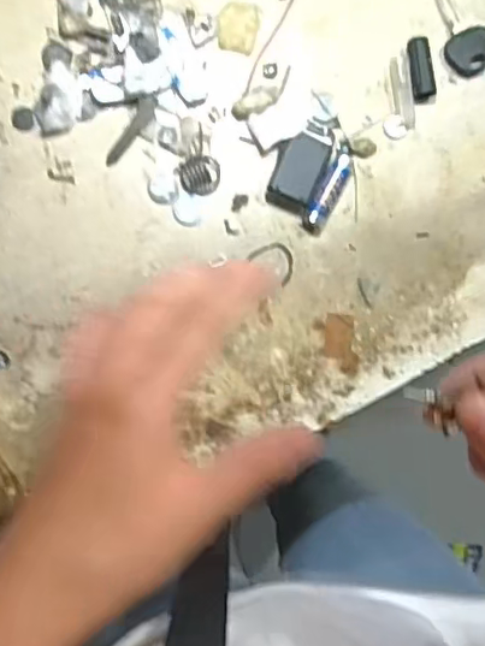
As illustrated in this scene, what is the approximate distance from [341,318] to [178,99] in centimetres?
17.8

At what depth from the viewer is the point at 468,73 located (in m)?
0.47

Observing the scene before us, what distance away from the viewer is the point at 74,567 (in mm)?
218

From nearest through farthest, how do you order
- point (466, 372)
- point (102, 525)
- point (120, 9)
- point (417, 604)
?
point (102, 525)
point (466, 372)
point (417, 604)
point (120, 9)

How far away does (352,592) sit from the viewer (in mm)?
396

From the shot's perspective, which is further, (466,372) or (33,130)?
(33,130)

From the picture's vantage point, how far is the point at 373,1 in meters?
0.46

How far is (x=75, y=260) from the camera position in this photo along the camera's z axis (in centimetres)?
45.1

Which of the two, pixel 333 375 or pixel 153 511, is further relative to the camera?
pixel 333 375

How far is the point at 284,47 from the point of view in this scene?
1.499ft

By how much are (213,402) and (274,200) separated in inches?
5.51

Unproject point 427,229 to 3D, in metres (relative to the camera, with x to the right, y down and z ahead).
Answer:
(0.126, -0.064, 0.469)

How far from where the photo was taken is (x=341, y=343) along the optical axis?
0.47 m

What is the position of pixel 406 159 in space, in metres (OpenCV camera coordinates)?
(0.110, -0.110, 0.467)

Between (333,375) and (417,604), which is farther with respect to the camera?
(333,375)

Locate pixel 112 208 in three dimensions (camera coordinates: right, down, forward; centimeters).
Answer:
(-8.4, -7.4, 45.3)

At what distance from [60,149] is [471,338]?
0.985 ft

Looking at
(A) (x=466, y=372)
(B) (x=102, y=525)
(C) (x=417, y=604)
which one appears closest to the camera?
(B) (x=102, y=525)

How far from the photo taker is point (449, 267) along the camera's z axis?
471 millimetres

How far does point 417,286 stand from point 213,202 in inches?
5.84

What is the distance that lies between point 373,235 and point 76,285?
20.0 centimetres

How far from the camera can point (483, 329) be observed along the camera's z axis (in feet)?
1.55

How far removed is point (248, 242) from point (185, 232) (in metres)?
0.04
